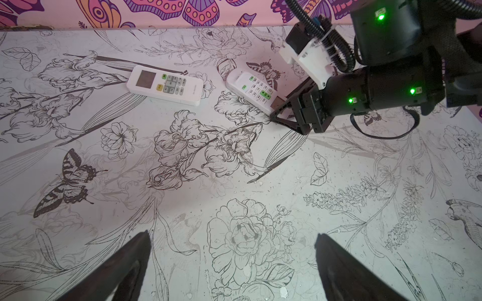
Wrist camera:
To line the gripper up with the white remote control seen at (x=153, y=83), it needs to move 5 inches to the left.
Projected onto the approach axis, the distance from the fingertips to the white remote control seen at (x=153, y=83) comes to 10 inches.
